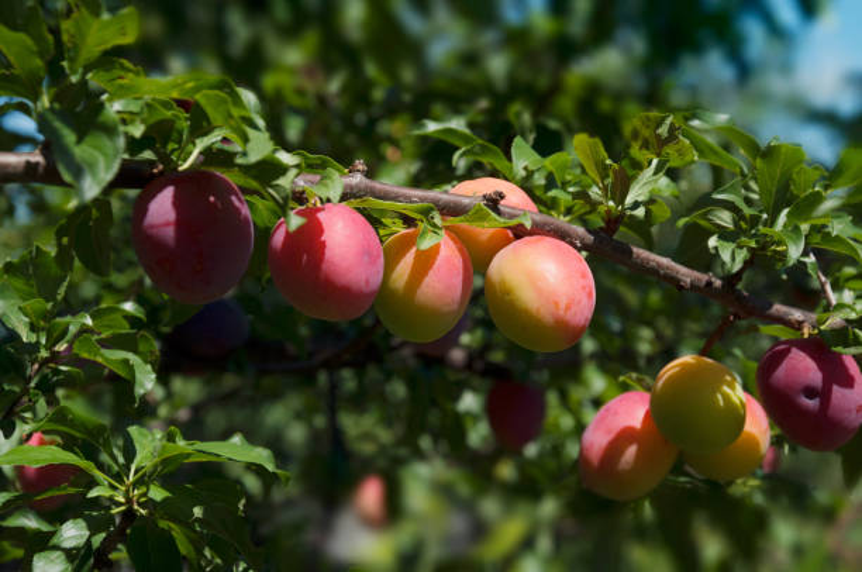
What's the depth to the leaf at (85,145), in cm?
about 29.6 centimeters
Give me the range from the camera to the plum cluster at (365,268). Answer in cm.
about 34.0 centimeters
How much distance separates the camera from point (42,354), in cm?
about 38.8 centimeters
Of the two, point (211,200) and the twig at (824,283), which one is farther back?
the twig at (824,283)
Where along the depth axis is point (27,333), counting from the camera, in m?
about 0.388 meters
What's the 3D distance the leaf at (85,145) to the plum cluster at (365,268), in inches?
about 3.6 inches
